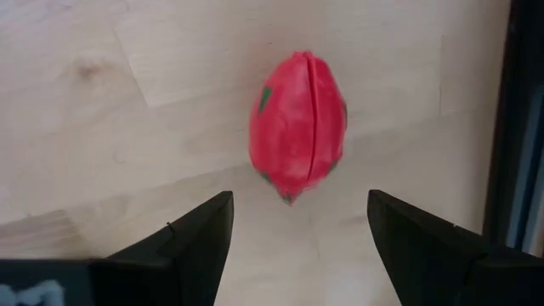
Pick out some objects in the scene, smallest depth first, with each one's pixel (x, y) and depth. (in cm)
1. red toy fruit: [298, 119], 11.8 cm
2. black plastic frame: [516, 179], 17.9 cm

